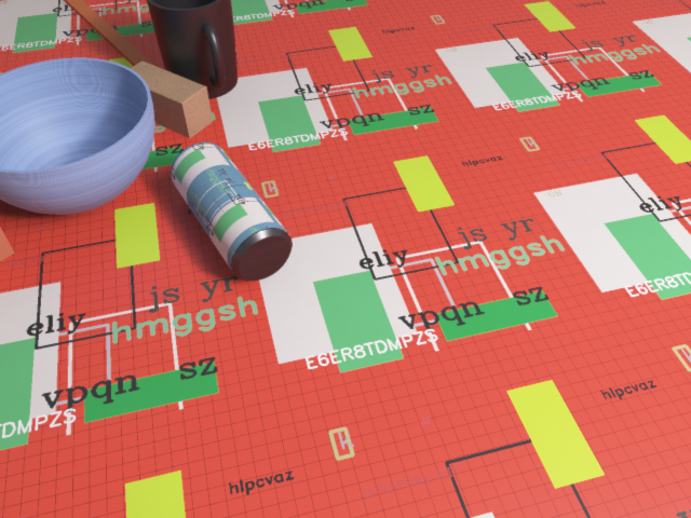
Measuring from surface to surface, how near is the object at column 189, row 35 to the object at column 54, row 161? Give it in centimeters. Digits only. 7.7
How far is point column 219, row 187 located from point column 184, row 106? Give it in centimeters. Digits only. 14.5
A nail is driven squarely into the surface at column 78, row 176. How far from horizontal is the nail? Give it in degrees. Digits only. 4
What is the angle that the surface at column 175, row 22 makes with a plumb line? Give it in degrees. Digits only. 1
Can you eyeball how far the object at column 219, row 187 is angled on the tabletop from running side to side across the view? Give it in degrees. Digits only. 58
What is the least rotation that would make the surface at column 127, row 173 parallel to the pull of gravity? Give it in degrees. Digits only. 21
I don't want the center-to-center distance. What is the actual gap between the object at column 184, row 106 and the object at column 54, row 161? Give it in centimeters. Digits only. 3.5
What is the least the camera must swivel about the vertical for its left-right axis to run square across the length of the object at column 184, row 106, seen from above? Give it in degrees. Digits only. 57
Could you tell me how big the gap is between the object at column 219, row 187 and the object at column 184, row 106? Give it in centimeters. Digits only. 7.5
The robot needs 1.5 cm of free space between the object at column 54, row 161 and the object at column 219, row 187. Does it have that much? yes
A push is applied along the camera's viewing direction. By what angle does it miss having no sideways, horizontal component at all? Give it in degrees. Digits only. 42
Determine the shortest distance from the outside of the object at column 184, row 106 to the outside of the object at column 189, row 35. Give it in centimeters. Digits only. 1.3
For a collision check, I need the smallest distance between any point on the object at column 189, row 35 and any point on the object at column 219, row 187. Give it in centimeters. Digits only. 10.8
